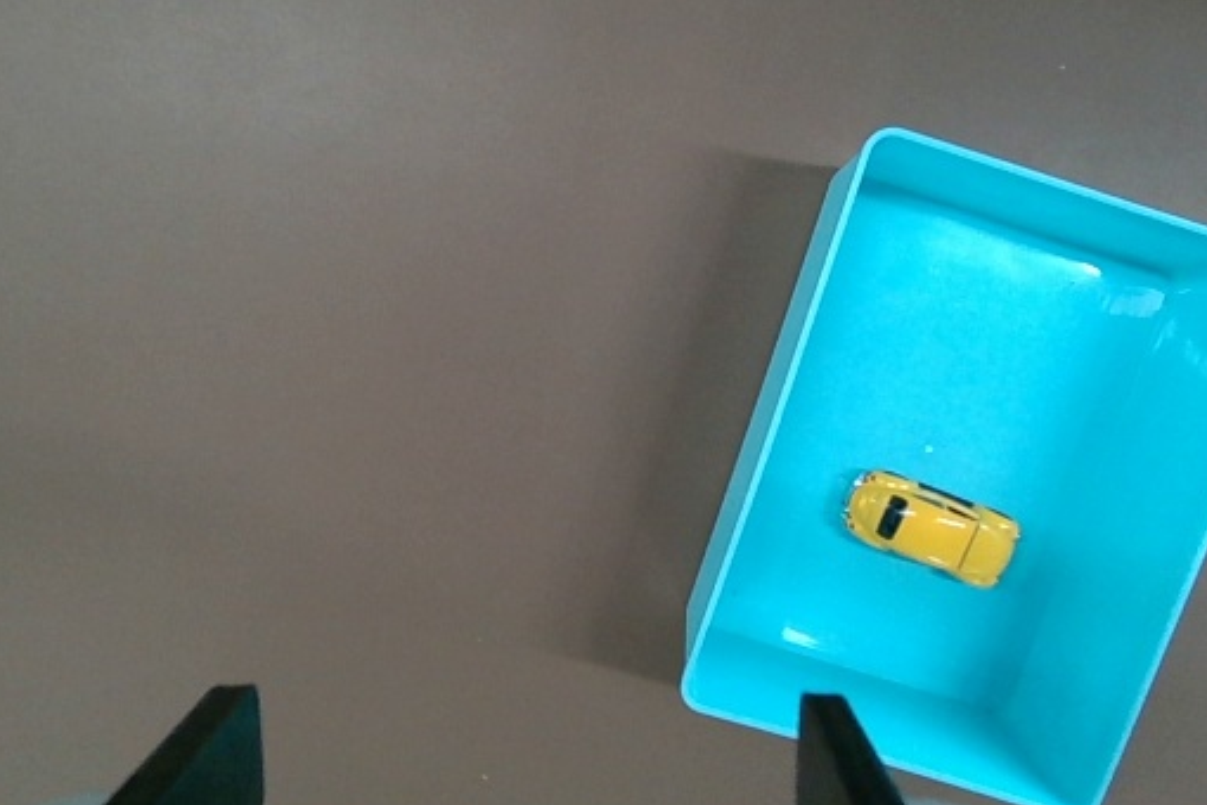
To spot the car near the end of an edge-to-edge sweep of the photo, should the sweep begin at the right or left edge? Left.
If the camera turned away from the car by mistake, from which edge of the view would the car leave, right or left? Right.
